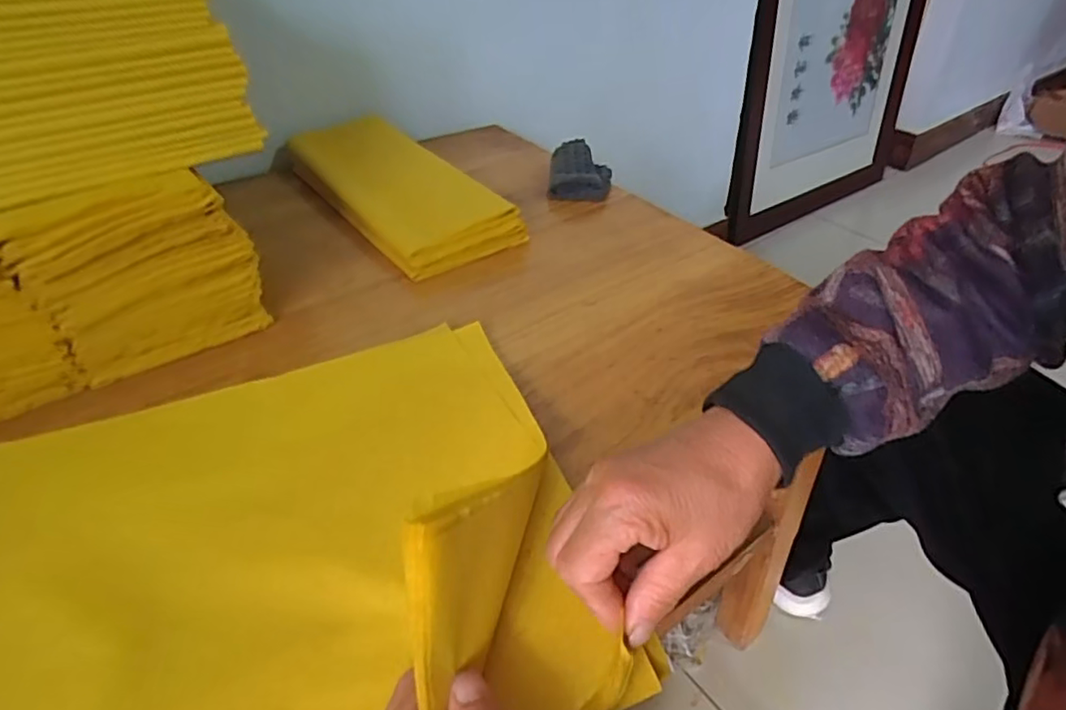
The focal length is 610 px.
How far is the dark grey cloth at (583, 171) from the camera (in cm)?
72.3
